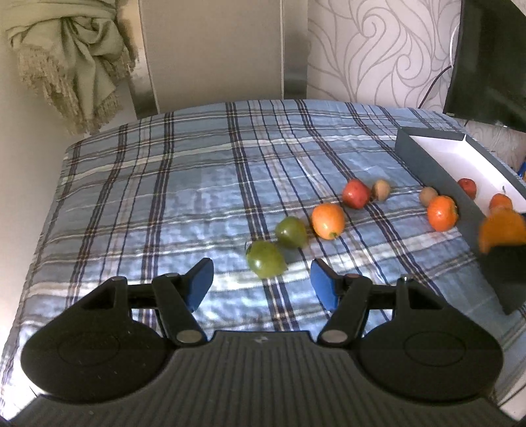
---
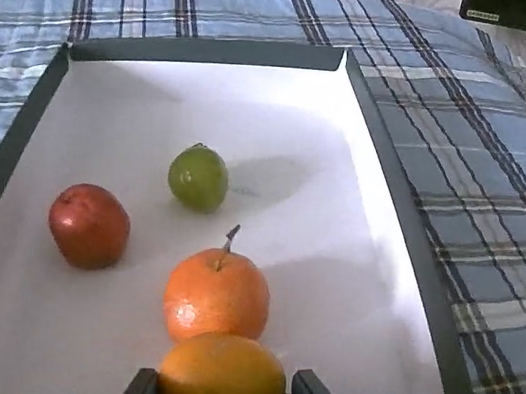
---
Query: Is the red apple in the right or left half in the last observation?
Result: Left
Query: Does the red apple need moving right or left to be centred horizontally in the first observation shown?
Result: Left
